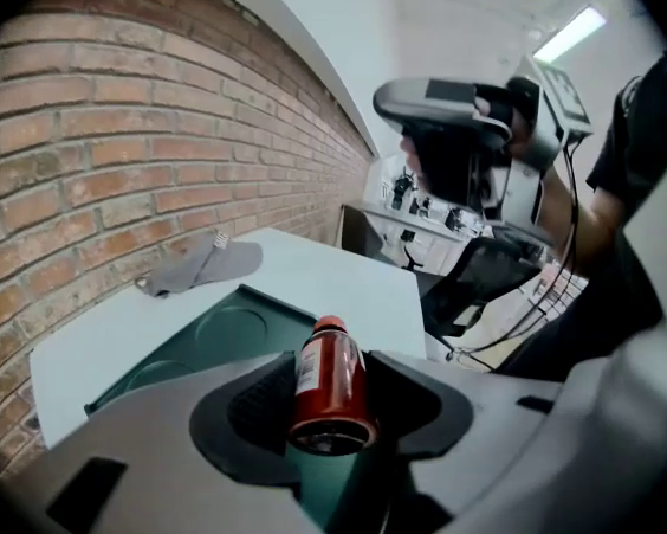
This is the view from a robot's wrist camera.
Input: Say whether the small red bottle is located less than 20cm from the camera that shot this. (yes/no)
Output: yes
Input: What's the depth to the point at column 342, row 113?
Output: about 99.4cm
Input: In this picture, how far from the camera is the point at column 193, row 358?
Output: about 14.5cm
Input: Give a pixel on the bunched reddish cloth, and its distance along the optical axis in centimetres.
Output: I don't see a bunched reddish cloth.
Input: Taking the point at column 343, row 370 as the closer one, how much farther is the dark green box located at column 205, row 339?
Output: about 7.0cm
